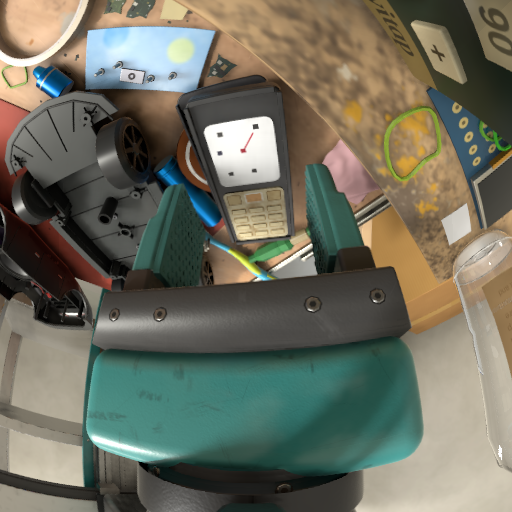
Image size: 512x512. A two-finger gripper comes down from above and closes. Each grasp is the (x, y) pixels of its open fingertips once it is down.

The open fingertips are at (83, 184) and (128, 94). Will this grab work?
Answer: No

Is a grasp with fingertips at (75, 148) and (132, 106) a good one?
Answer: No

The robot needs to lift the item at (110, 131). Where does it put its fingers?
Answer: [[97, 169], [151, 146]]

